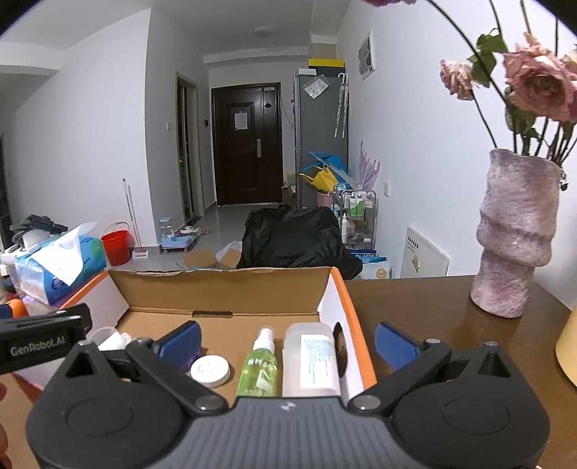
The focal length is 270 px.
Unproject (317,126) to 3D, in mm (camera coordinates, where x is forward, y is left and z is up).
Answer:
(2552, -296, 1400)

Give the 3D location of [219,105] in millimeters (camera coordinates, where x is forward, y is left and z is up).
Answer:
(3899, 1179, 2616)

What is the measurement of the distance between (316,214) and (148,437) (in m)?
1.392

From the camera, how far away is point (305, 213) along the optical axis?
1404 mm

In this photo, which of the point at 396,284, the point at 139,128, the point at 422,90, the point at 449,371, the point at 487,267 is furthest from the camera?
the point at 139,128

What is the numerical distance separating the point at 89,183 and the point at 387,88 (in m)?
2.908

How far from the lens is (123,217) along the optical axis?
239.1 cm

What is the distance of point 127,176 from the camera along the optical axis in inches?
88.08

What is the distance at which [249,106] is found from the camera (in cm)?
392.5

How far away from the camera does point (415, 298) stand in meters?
0.386

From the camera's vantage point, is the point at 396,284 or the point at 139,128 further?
the point at 139,128

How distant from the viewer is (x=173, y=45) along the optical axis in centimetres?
223.5

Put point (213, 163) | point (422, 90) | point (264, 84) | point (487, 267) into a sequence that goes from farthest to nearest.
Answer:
1. point (213, 163)
2. point (264, 84)
3. point (422, 90)
4. point (487, 267)

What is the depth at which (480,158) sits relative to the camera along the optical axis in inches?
26.30

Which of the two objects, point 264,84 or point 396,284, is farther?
point 264,84

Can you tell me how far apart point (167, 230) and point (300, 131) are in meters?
1.750

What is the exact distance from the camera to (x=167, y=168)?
8.910 feet

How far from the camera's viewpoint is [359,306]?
376 millimetres

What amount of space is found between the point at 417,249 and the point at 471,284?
0.810 metres

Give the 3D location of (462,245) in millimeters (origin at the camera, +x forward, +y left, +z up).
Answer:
(823, -624, 56)

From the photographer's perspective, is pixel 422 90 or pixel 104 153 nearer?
pixel 422 90

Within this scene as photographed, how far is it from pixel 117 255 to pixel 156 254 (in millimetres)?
431

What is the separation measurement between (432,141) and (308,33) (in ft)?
10.822
